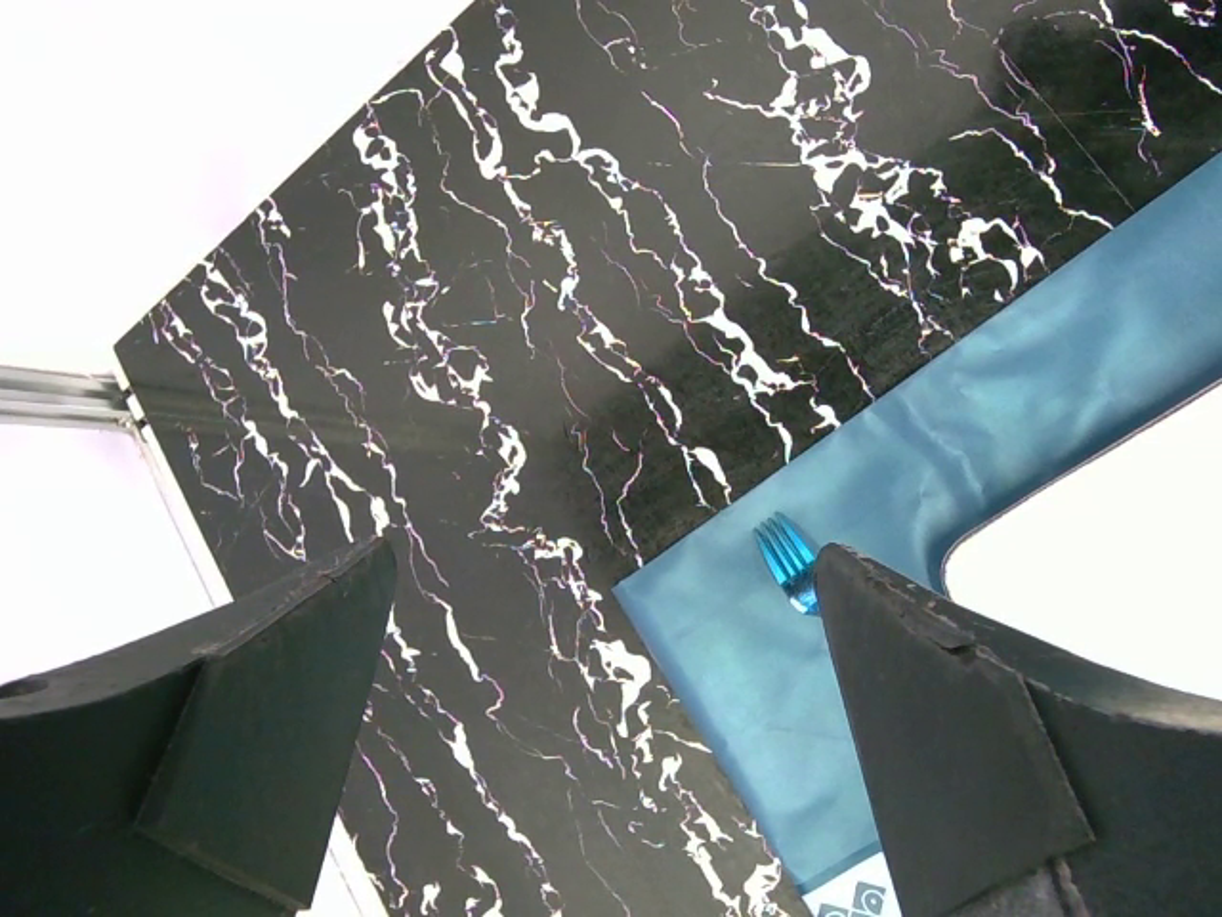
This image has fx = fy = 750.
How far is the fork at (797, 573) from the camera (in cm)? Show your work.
Real span ≈ 5.6 cm
Endpoints: (770, 518), (817, 612)
Span in the image = √((817 − 770)² + (612 − 518)²) = 105 px
Depth = focal length × real span ÷ span in the image = 750 × 5.6 ÷ 105 = 40.0 cm
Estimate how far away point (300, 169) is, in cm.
52.5
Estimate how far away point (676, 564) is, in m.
0.430
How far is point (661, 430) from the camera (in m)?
0.437
